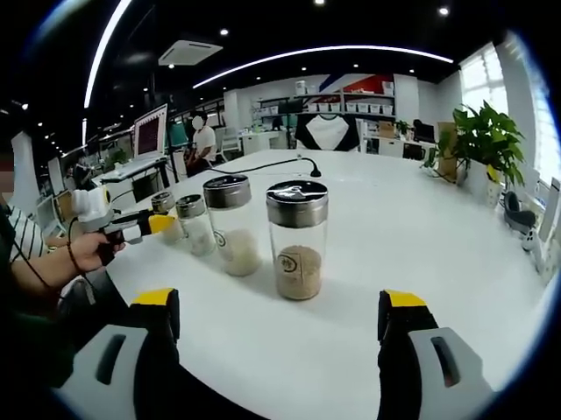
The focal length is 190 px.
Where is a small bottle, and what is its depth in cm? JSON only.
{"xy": [296, 203], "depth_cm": 14.0}
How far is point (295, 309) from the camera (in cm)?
17.8
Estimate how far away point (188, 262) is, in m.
0.256
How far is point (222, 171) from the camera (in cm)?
77.4
